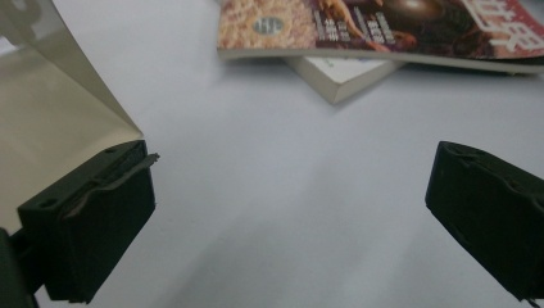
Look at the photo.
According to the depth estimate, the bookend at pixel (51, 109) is 17.7 cm from the camera.
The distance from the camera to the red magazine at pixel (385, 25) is 21.1 cm.
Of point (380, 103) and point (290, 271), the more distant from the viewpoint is point (380, 103).
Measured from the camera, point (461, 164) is 7.7 cm away.
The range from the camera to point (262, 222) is 14.4 cm.
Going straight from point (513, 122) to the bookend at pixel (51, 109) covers 31.3 cm.
